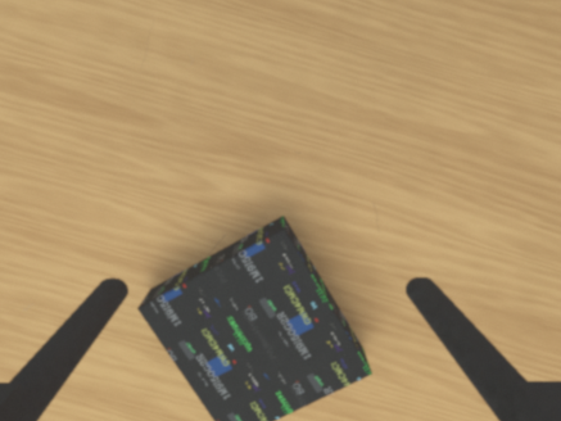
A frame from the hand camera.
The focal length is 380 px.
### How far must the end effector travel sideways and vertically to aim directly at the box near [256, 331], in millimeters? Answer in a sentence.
For the TCP to aim directly at the box, the required in-plane correction is 6 mm left and 65 mm down.

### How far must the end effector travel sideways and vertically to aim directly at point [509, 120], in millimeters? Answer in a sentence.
For the TCP to aim directly at point [509, 120], the required in-plane correction is 147 mm right and 62 mm up.

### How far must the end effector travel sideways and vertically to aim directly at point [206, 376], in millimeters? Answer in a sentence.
For the TCP to aim directly at point [206, 376], the required in-plane correction is 38 mm left and 97 mm down.

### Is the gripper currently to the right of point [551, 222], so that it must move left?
nope

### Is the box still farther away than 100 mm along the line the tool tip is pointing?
nope

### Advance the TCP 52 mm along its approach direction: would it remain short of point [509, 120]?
yep

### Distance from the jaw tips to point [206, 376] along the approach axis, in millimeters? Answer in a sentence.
Counting only the direction the gripper points, point [206, 376] is ahead of the jaw tips by 73 mm.

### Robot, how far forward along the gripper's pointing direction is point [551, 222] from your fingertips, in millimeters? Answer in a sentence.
Along the tool axis, point [551, 222] sits beyond the tool tip by 90 mm.

